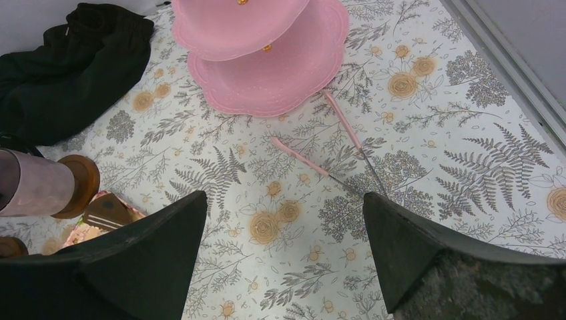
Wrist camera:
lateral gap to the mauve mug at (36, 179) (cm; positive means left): +34.4
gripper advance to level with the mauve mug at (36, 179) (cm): 15.3
